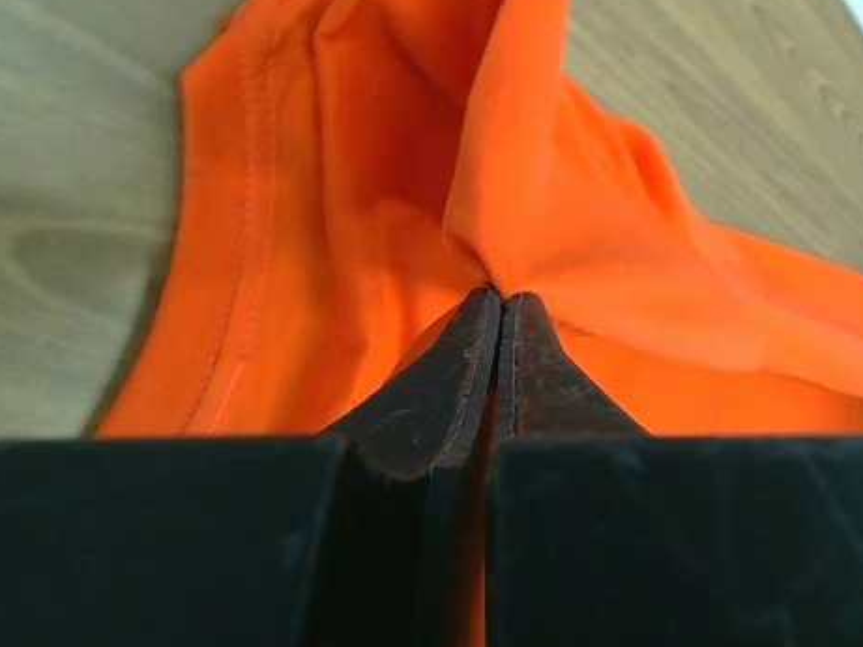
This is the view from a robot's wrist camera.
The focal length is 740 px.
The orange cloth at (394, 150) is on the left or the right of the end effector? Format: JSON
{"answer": "left"}

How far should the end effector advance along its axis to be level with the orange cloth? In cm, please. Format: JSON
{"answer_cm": 9.2}

